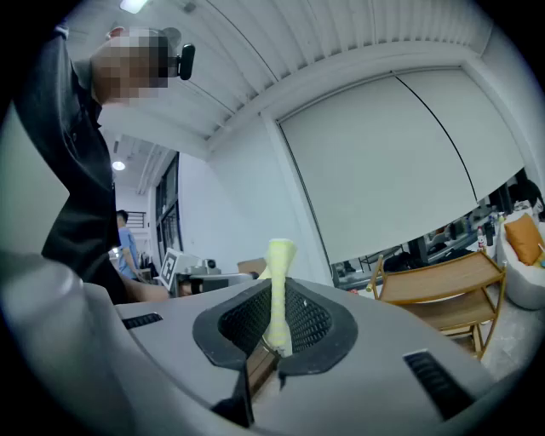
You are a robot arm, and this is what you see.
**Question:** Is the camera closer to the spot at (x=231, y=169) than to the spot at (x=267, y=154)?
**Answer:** no

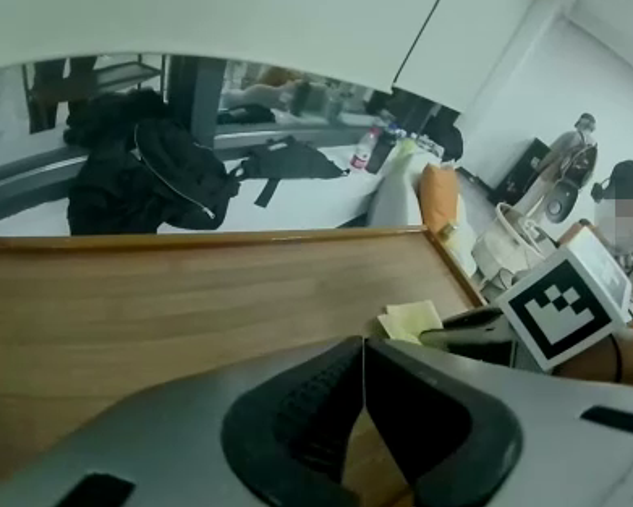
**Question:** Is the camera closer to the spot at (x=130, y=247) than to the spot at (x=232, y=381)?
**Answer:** no

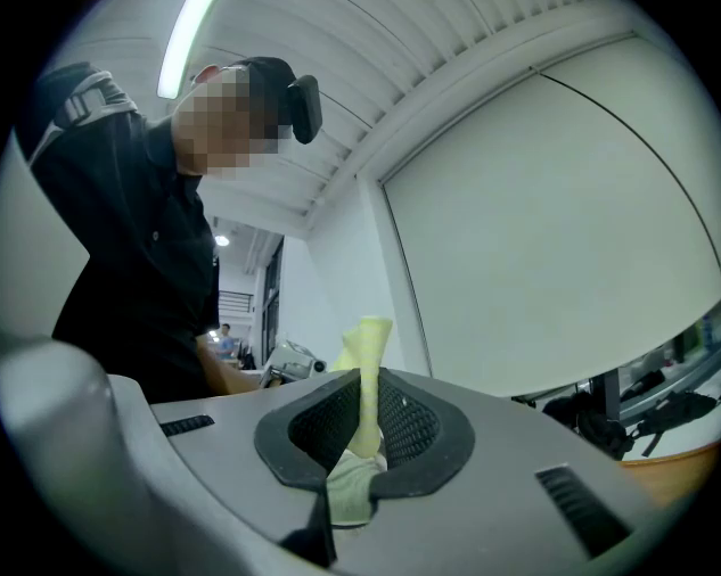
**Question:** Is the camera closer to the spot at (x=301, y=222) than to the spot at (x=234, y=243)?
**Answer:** yes

